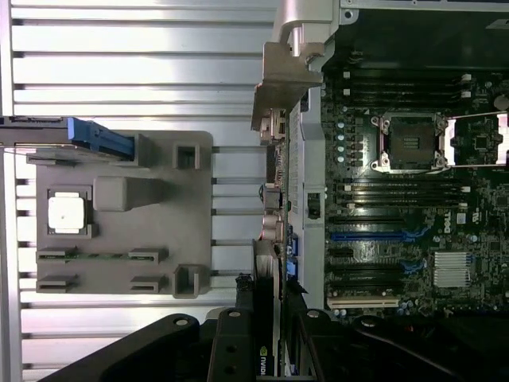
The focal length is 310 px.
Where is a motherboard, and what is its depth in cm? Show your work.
Pixel: (417, 138)
Edges: (415, 70), (415, 313)
Apparent size = 313 - 70 = 243 px
True size ~ 30.6 cm
Depth = focal length * true size / apparent size = 310 * 30.6 / 243 = 39.0 cm
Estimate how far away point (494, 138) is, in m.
0.390
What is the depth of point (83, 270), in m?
0.391
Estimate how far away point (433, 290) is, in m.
0.396
